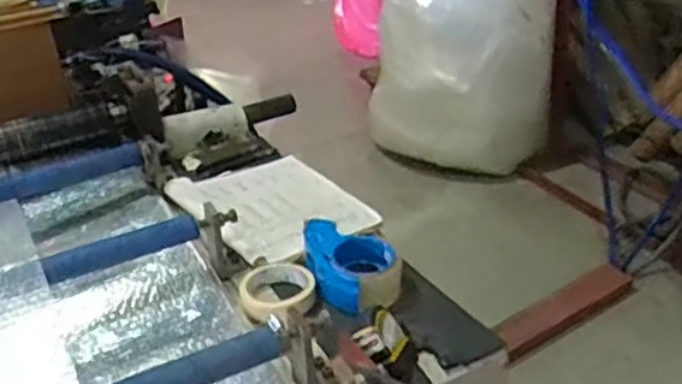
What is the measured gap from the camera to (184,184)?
1.26m

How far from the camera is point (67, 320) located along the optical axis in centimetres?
96.6

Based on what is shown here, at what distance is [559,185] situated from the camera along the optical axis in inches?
103.64

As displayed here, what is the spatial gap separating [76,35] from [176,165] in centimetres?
29.7

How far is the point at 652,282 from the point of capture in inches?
83.83

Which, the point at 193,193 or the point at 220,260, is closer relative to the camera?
the point at 220,260

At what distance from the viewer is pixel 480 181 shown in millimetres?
2947

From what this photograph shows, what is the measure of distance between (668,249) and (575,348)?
651 mm

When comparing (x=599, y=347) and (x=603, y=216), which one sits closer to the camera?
(x=599, y=347)

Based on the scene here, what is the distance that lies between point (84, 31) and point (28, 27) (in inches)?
3.65

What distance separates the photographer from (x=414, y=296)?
38.17 inches

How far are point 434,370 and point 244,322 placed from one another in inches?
9.77

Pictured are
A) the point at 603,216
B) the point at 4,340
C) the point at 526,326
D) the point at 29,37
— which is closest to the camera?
the point at 4,340

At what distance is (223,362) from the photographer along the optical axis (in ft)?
2.49

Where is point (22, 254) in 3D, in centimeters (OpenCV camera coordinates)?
(-38.8, 7.6, 93.3)

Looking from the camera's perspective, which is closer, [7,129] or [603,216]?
[7,129]

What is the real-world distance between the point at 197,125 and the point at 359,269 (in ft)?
1.77

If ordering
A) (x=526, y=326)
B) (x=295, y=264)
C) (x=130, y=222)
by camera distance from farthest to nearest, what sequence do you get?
(x=526, y=326), (x=130, y=222), (x=295, y=264)

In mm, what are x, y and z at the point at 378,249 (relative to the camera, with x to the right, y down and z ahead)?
(48, 74, 985)

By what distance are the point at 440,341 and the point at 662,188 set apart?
1684 mm

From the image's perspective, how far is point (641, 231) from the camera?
2.34 meters

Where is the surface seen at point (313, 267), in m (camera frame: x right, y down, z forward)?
(-0.036, 0.098, 0.992)

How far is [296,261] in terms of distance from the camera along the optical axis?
3.352 feet
